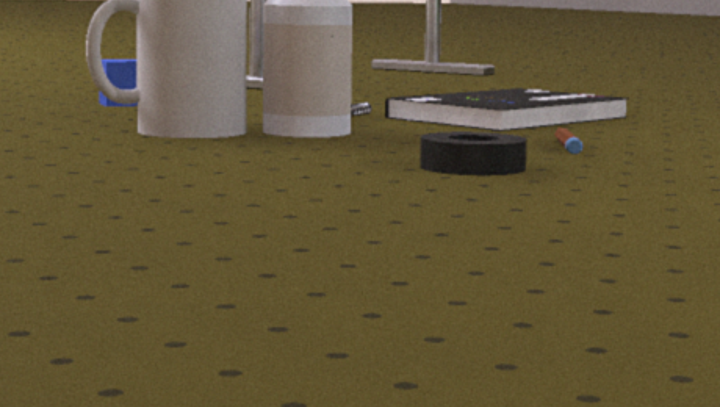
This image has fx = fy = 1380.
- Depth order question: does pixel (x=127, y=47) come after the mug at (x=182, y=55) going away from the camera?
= Yep.
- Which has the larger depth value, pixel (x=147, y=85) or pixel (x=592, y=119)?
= pixel (x=592, y=119)
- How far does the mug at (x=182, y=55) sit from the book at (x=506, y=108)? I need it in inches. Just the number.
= 10.1
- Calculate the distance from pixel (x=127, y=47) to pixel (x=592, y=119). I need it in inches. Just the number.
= 44.7
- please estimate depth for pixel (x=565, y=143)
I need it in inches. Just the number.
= 36.7
